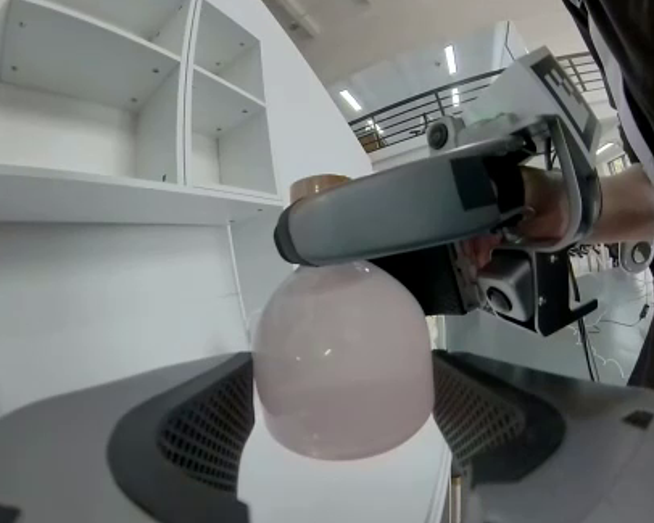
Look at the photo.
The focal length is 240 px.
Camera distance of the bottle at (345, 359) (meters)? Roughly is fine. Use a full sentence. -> The camera is separated from the bottle at (345, 359) by 0.07m.
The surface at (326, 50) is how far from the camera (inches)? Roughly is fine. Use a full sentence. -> The surface at (326, 50) has a depth from the camera of 147in.
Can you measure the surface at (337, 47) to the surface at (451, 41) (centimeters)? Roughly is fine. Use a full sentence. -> Between the surface at (337, 47) and the surface at (451, 41), the distance is 212cm.
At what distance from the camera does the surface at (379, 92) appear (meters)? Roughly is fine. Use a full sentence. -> The z-distance from the camera to the surface at (379, 92) is 4.10m.
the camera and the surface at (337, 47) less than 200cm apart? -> No.
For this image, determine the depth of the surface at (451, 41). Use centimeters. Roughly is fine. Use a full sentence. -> The distance between the lens and the surface at (451, 41) is 296cm.
